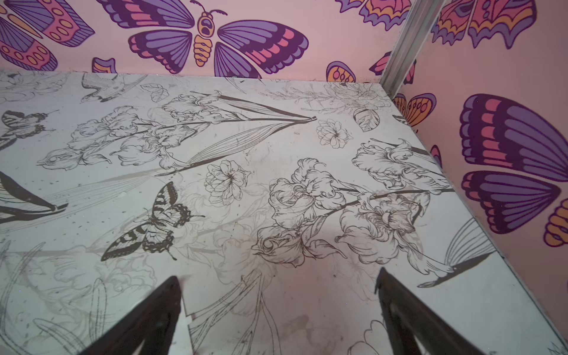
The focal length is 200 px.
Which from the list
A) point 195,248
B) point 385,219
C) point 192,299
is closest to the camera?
point 192,299

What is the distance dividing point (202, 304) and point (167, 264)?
0.049m

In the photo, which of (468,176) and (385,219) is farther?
(468,176)

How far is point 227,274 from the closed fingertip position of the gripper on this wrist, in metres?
0.106

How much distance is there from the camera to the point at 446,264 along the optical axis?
202 mm

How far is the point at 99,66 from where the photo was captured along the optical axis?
15.90 inches

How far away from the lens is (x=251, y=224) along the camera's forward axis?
0.214 meters

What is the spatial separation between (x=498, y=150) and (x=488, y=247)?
0.129m

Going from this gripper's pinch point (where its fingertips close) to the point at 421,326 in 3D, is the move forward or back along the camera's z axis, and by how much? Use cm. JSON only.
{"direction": "back", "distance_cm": 2.7}

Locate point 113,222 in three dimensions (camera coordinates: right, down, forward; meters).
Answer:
(-0.169, 0.048, 0.204)

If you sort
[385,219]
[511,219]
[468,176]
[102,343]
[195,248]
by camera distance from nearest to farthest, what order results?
[102,343], [195,248], [385,219], [511,219], [468,176]

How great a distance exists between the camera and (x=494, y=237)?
0.890 ft

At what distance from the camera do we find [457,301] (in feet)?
0.599

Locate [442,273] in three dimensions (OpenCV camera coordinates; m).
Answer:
(0.161, 0.093, 0.197)

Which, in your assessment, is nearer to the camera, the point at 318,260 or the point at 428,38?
the point at 318,260

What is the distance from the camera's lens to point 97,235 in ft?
0.643

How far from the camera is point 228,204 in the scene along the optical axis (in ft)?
0.744

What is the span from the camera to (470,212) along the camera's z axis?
24.3cm

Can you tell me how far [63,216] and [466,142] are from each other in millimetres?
524

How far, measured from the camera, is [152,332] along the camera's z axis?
2.98 inches

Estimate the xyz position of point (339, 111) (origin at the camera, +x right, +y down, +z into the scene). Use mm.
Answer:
(107, -102, 354)

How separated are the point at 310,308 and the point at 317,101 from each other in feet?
1.009

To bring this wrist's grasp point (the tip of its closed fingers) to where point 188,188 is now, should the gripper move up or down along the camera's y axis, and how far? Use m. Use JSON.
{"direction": "up", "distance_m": 0.034}

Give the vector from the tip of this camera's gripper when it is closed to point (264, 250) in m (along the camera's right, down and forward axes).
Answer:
(-0.013, 0.022, 0.104)

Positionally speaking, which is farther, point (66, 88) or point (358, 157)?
point (66, 88)

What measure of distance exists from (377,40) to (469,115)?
0.220 meters

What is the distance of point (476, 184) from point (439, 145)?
85 millimetres
